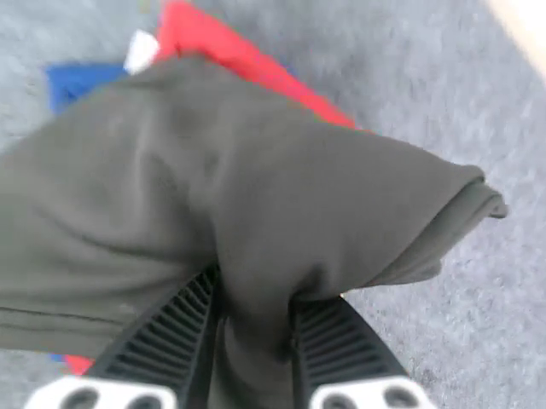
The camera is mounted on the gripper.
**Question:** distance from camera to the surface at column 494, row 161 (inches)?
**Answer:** 10.2

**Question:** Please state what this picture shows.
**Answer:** The picture shows a gripper with black ridged fingers pinching a dark, greyish-green cloth above a grey surface, with some red and blue material partly hidden behind it.

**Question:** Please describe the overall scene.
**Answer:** A two-fingered gripper with ridged black fingertips holds a bunched, dark greyish-green piece of fabric. Red, blue and white material is partly visible beneath or behind the fabric. Everything is seen above a speckled grey surface that resembles carpet.

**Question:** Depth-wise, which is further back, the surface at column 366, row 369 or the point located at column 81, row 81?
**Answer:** point located at column 81, row 81

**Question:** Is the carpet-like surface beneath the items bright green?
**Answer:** No, it is grey.

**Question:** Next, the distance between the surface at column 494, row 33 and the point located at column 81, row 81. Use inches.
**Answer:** 10.7

